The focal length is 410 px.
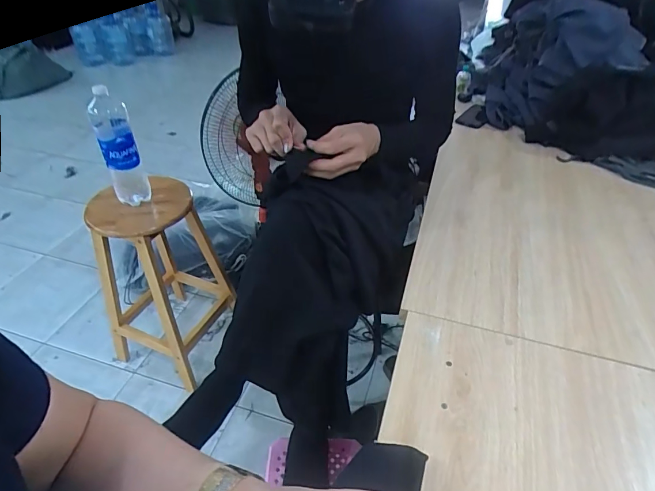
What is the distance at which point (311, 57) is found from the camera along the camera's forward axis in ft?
2.33

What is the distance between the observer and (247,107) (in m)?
0.94

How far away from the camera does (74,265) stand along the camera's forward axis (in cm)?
172.6

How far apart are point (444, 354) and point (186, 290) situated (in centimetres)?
126.2

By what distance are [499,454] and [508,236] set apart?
1.450ft

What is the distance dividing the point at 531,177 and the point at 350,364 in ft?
2.88

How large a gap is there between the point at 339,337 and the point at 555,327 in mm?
340

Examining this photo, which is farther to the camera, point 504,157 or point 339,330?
point 504,157

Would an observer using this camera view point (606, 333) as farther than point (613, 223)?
No

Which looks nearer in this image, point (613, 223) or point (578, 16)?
point (613, 223)

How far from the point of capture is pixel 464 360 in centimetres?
58.3

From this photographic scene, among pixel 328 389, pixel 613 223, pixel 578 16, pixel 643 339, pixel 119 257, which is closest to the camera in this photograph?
pixel 643 339

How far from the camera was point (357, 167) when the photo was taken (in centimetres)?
71.2

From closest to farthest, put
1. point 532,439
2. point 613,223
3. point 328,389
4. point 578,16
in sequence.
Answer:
1. point 532,439
2. point 328,389
3. point 613,223
4. point 578,16

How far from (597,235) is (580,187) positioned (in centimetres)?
15.9

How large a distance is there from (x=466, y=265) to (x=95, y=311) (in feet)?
4.67

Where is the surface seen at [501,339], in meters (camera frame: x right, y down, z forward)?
(0.258, 0.139, 0.613)

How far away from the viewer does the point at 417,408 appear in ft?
1.73

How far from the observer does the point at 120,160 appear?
1009mm

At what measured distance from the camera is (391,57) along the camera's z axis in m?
0.72

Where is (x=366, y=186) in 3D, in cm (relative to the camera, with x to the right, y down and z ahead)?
(6.9, -10.6, 73.5)

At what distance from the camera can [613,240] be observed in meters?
0.78

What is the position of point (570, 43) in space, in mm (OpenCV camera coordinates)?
(594, -495, 1012)
